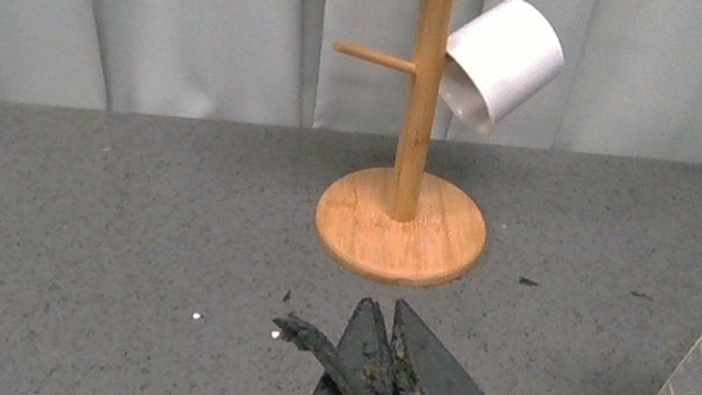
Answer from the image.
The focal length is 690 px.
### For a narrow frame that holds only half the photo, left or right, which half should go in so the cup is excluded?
Left.

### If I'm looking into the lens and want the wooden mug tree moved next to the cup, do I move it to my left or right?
Left.

